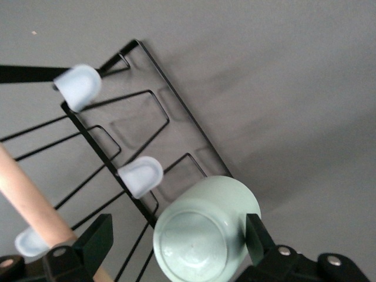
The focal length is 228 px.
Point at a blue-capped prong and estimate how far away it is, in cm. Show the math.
Location: (141, 175)
Endpoints: (125, 186), (159, 162)
Size in the image = sqrt((159 - 125)^2 + (186 - 162)^2) = 42 px
Physical size ≈ 2.5 cm
Depth = focal length * physical size / size in the image = 228 * 2.5 / 42 = 13.6 cm
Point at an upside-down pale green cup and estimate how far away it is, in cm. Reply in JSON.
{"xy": [206, 235], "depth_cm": 14.4}
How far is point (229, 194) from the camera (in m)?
0.175
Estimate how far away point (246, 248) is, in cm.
15.6
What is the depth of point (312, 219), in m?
0.291
